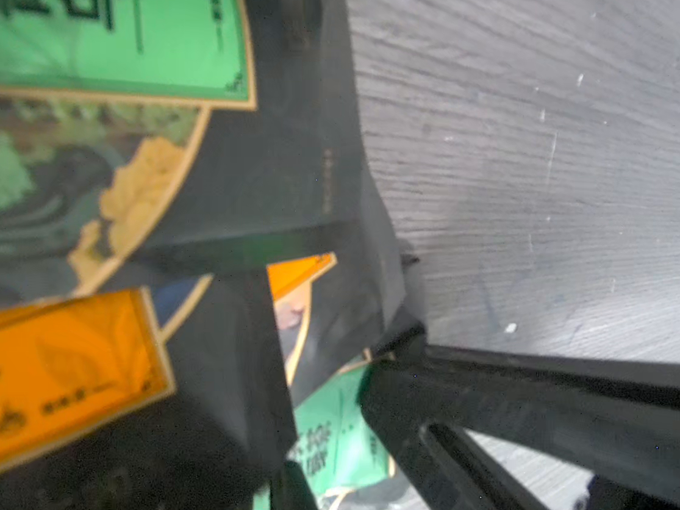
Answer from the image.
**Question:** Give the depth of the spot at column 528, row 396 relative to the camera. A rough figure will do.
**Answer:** ~8 cm.

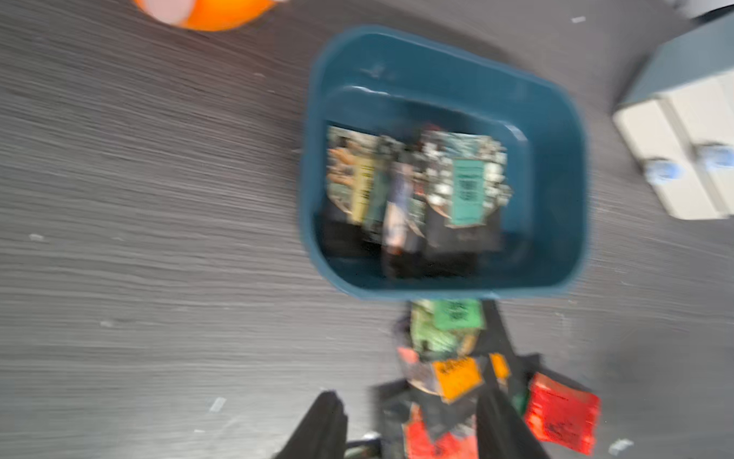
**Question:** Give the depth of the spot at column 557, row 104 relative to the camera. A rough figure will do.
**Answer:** ~30 cm.

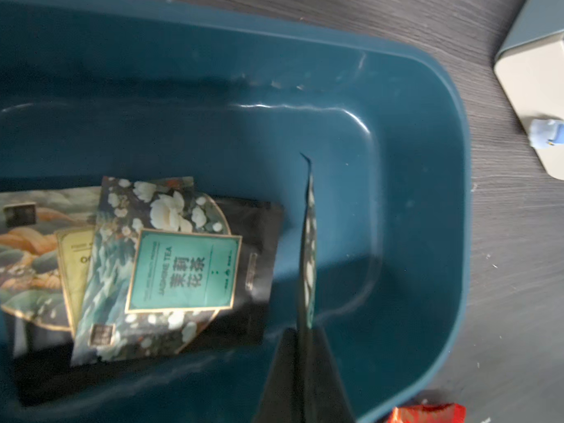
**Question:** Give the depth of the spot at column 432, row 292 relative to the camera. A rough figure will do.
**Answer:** ~17 cm.

